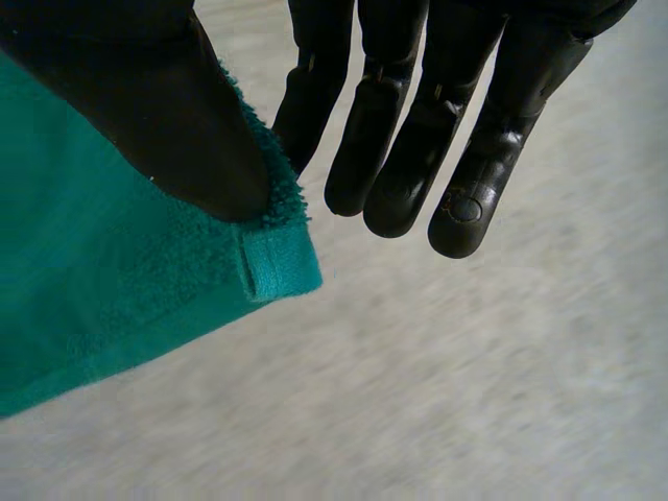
Operator: What depth does the camera see the surface at column 340, row 394 at?
A) 57.2 centimetres
B) 26.5 centimetres
C) 5.7 centimetres
D) 12.3 centimetres
Robot: A)
Operator: Which object lies further away from the lens, the surface at column 112, row 422 or the surface at column 568, row 398?
A) the surface at column 568, row 398
B) the surface at column 112, row 422
Robot: A)
Operator: What's the distance from my viewpoint to the surface at column 590, row 479?
A) 196.0 centimetres
B) 139.6 centimetres
C) 99.3 centimetres
D) 70.7 centimetres
Robot: D)
Operator: So how far away from us is the surface at column 340, row 331 in this picture?
A) 58.2 centimetres
B) 31.5 centimetres
Robot: A)
